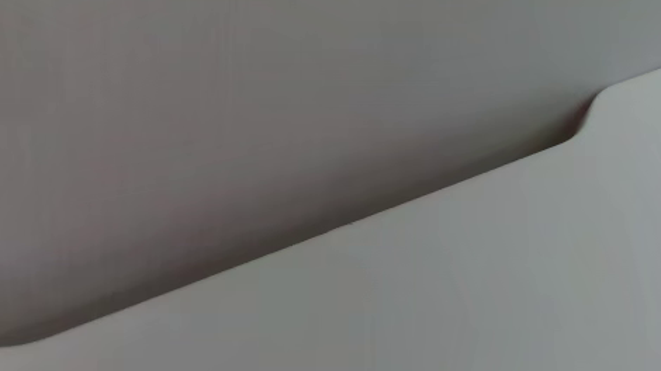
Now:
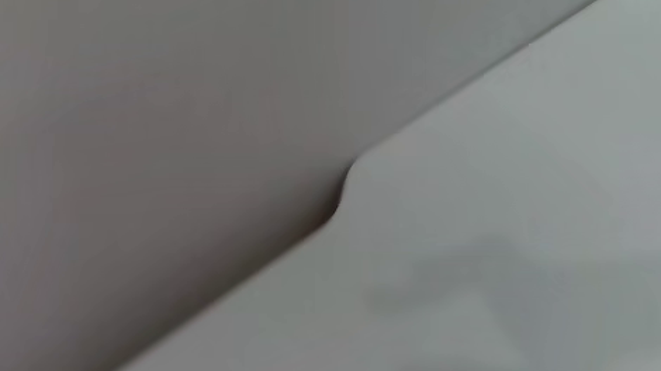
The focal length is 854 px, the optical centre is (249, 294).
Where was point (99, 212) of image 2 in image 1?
[384, 85]
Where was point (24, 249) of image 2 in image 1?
[318, 101]
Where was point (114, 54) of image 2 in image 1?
out of view
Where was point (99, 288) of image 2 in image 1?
[352, 160]
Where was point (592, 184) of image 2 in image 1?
out of view
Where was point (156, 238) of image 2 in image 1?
[414, 125]
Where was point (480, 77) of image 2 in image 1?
out of view
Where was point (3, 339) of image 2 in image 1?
[268, 183]
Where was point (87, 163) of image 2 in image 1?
[397, 33]
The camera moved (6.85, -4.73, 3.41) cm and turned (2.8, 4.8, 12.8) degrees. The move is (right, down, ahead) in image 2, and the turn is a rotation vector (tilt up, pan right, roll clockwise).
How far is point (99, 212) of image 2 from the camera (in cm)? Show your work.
Same point in image 1: (384, 85)
Lens distortion: small
With the camera's turn undone = (384, 85) rotated by (-2.8, -4.8, -12.8) degrees = (267, 114)
Parallax in x = 267 - 99 = 168 px
Pixels from centre = 267 - 249 = 18 px
Depth = (focal length · move right - pixels from centre · move ahead) / parallax = (854 · 6.85 - 18 · 3.41) / 168 = (5849.9 - 61.38) / 168 = 5788.52 / 168 = 34.5 cm
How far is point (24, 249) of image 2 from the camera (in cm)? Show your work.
Same point in image 1: (318, 101)
Lens distortion: small
With the camera's turn undone = (318, 101) rotated by (-2.8, -4.8, -12.8) degrees = (207, 142)
Parallax in x = 207 - 24 = 183 px
Pixels from centre = 207 - 249 = -42 px
Depth = (focal length · move right - pixels from centre · move ahead) / parallax = (854 · 6.85 - (-42) · 3.41) / 183 = (5849.9 - (-143.22)) / 183 = 5993.12 / 183 = 32.7 cm
